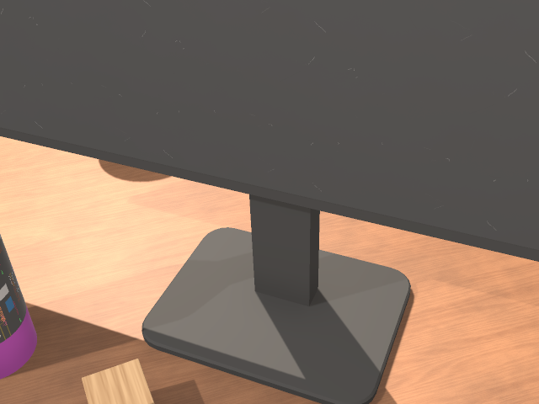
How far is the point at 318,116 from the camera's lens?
48.8cm

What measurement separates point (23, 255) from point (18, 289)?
142 mm

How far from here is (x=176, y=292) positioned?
2.129 feet

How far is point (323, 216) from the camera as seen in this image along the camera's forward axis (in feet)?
2.452

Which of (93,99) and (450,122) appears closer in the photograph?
(450,122)

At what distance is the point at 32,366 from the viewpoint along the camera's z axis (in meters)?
0.597

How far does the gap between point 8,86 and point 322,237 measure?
0.342 m

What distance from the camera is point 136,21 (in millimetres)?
501

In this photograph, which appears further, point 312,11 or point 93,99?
point 93,99

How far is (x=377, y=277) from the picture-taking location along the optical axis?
65.7cm

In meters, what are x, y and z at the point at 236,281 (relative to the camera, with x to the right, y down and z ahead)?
(-0.032, 0.077, 0.658)

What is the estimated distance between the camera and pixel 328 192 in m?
0.526

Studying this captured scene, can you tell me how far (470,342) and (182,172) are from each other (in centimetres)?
29.6

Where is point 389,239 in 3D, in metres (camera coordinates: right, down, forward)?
(0.127, 0.040, 0.715)

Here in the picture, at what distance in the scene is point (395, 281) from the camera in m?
0.652

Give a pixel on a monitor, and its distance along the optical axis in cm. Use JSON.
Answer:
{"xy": [297, 144], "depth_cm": 51.0}

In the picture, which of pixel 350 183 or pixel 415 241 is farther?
pixel 415 241

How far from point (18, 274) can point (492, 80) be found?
498mm
